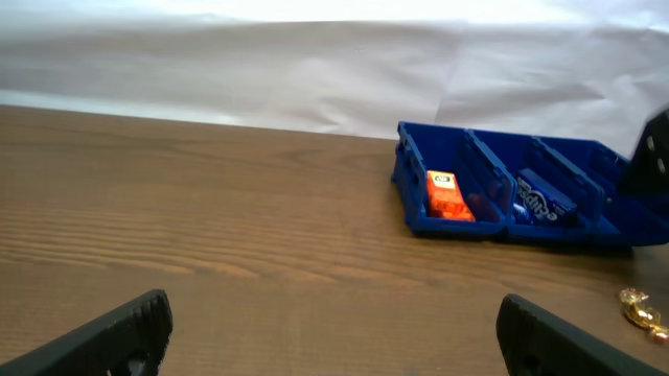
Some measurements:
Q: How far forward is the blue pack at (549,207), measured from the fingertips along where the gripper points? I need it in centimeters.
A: 29.0
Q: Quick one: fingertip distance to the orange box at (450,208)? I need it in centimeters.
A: 32.6
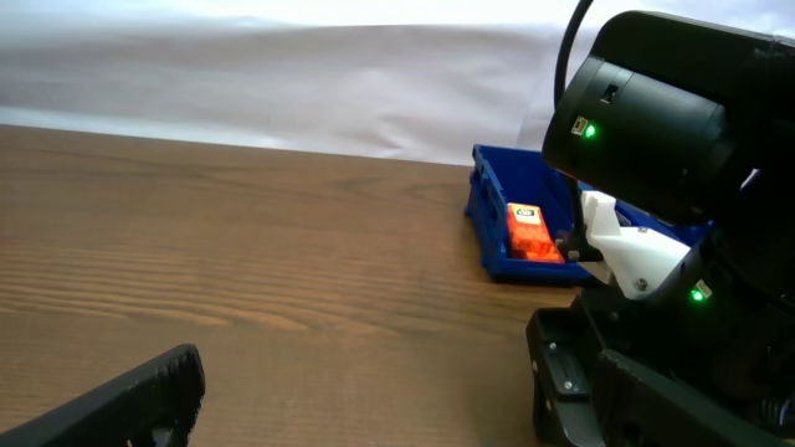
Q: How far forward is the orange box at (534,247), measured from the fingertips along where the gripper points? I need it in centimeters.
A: 27.7
